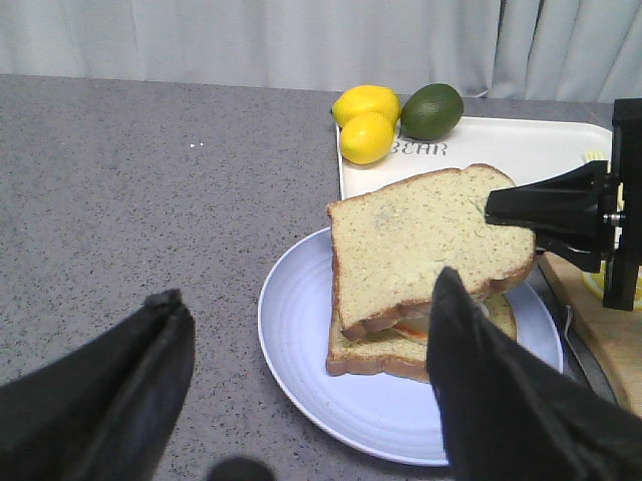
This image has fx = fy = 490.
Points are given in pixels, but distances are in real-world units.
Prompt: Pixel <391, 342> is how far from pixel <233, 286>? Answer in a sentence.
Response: The Euclidean distance from pixel <233, 286> to pixel <391, 342> measures 14.7 centimetres.

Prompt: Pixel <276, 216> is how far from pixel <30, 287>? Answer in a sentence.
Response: The Euclidean distance from pixel <30, 287> to pixel <276, 216> measures 22.3 centimetres.

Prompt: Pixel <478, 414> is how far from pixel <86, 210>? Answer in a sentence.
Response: The Euclidean distance from pixel <86, 210> to pixel <478, 414> measures 48.1 centimetres.

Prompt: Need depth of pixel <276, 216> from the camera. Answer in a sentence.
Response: The camera is separated from pixel <276, 216> by 50.4 centimetres.

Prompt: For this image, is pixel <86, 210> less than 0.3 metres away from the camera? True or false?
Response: false

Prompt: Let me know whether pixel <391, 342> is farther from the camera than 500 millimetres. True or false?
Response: false

